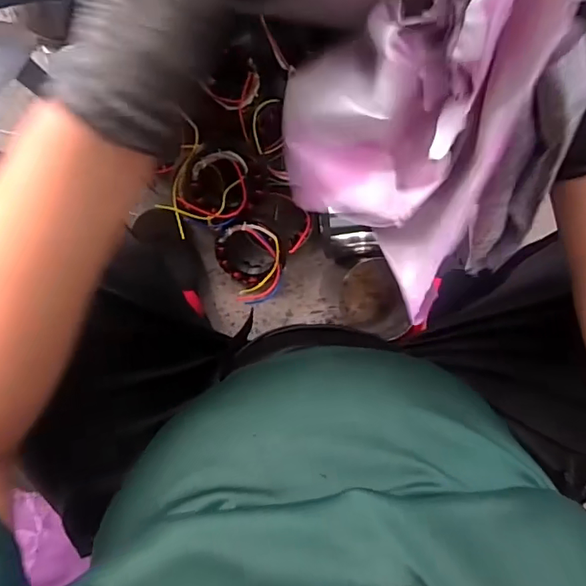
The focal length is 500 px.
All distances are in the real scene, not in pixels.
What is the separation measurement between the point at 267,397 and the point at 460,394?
0.151 m

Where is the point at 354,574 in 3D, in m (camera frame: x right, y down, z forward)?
(0.032, 0.145, 0.256)

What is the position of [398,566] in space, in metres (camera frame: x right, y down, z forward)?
(0.054, 0.141, 0.254)

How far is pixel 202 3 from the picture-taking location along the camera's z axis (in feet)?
0.751

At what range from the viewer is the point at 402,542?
26.0cm

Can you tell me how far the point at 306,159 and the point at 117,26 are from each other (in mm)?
133

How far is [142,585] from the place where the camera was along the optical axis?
0.825 ft

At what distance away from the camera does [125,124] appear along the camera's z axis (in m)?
0.250

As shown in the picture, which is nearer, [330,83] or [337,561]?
[337,561]

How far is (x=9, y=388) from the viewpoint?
296 millimetres

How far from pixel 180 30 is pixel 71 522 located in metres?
0.412

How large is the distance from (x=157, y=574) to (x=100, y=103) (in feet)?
0.789

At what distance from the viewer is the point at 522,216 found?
0.855ft

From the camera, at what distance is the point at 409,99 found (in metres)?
0.306

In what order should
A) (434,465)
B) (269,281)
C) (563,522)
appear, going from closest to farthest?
(563,522) → (434,465) → (269,281)

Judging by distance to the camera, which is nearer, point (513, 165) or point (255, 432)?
point (513, 165)

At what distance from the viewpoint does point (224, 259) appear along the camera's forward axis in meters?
0.792

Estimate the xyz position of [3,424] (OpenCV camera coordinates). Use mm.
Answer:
(-175, 80, 300)

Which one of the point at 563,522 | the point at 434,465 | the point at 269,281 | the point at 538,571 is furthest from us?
the point at 269,281

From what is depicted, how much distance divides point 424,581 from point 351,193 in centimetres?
22.1

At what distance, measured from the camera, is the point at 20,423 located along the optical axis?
314mm

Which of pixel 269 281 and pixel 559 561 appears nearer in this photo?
pixel 559 561

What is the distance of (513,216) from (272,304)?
611 millimetres
